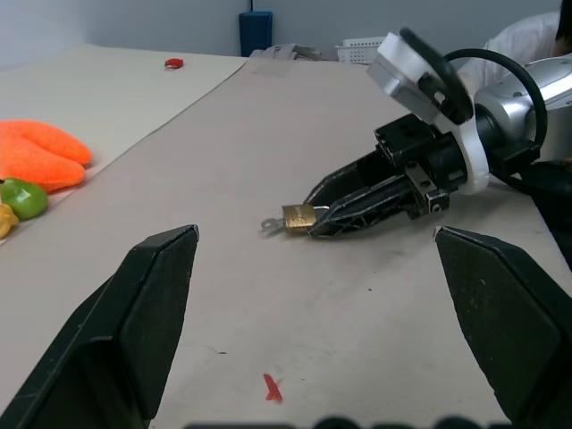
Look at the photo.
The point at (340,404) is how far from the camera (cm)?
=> 16.4
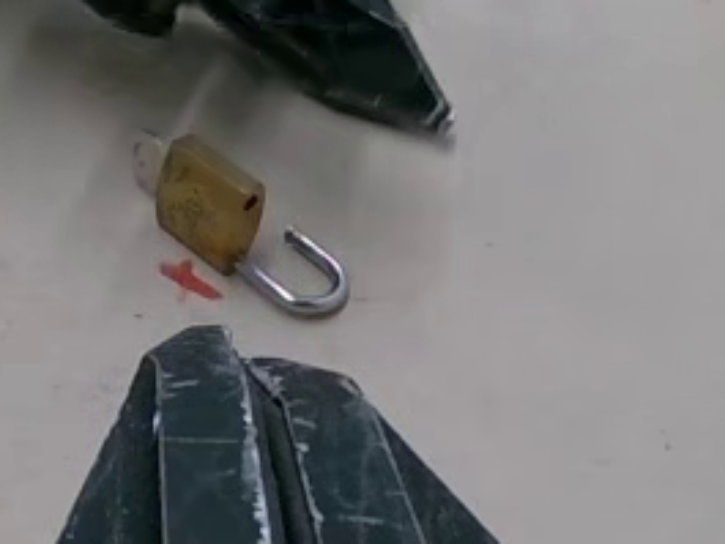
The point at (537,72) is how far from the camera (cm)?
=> 30.4
